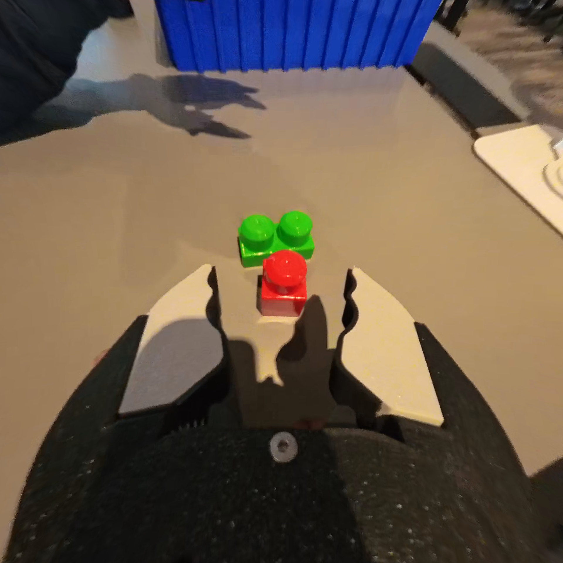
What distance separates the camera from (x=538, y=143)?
0.327 m

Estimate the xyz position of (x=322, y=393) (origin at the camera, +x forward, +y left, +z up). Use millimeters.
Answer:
(172, -30, -82)

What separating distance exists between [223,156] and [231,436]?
0.290 meters

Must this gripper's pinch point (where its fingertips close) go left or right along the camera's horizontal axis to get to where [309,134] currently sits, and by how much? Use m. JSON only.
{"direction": "right", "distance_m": 0.036}

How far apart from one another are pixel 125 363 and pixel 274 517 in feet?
0.186

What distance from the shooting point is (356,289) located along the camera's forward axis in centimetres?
10.7

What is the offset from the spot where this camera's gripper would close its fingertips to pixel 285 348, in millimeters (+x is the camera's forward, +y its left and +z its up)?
(40, -2, -60)

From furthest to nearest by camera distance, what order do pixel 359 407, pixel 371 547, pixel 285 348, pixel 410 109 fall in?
1. pixel 410 109
2. pixel 285 348
3. pixel 359 407
4. pixel 371 547

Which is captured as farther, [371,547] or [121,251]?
[121,251]

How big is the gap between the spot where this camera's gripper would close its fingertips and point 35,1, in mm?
292

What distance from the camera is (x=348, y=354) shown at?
0.076 metres

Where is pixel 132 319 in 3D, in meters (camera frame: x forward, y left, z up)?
(0.184, 0.117, -0.030)

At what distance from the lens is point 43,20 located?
19.5 centimetres

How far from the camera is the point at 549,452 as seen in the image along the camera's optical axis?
16.6 centimetres

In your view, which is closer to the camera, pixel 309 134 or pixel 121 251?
pixel 121 251

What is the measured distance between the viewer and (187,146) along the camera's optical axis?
0.275 metres

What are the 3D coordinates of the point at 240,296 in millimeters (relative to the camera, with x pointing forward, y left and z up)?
(200, 35, -13)

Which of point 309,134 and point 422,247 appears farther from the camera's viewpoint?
point 309,134

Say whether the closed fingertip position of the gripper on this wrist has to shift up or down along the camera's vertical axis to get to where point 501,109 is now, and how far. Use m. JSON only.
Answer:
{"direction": "up", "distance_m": 0.259}

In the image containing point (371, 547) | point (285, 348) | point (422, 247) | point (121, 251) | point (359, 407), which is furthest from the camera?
point (422, 247)

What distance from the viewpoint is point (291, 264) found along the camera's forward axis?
0.152 meters

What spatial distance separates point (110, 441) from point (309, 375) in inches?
5.56

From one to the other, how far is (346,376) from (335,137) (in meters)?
0.321

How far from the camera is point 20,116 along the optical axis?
0.815 ft

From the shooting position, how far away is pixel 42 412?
154 mm

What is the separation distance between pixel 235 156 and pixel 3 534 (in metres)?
0.332

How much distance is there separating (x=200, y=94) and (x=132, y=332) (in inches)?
14.45
